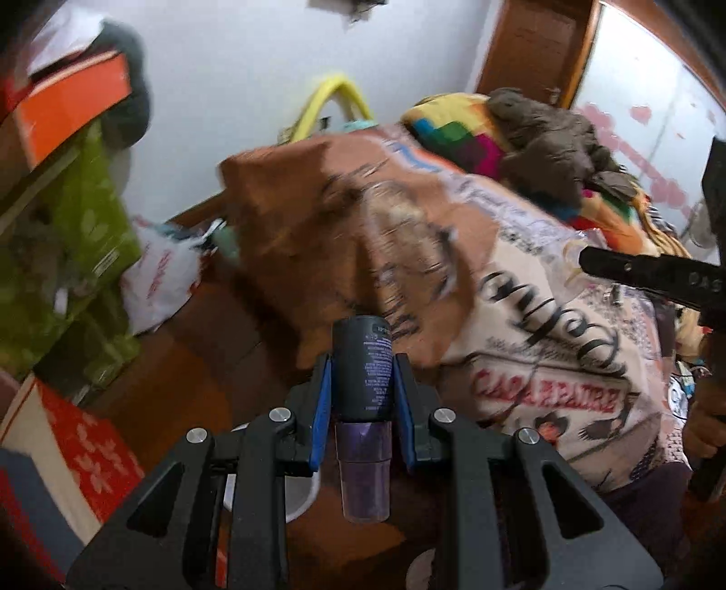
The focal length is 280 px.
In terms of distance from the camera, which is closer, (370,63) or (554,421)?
(554,421)

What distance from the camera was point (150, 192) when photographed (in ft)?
2.295

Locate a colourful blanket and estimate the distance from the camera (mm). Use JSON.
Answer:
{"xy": [458, 132], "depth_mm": 681}

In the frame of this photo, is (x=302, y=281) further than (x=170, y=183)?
No

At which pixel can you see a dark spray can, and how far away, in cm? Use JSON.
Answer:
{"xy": [362, 368], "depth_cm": 10.2}

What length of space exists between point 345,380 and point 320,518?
58.0cm

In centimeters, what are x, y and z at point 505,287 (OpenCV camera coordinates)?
(18.0, -0.6, 32.2)

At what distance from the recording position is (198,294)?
754mm

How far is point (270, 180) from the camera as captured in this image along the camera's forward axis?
380mm

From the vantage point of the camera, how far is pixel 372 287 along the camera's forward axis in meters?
0.322

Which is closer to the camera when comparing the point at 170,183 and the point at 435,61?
the point at 170,183

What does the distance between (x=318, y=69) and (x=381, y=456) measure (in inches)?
52.84

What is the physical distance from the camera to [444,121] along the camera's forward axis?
2.286 ft

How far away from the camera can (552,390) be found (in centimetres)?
28.9

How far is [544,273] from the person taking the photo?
347 mm

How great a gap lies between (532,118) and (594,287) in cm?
47.9

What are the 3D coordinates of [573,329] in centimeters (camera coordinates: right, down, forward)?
(27.6, 4.8, 28.9)

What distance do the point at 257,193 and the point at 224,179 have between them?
89mm

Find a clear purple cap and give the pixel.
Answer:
[365, 472]

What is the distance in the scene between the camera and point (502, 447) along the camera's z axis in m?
0.064
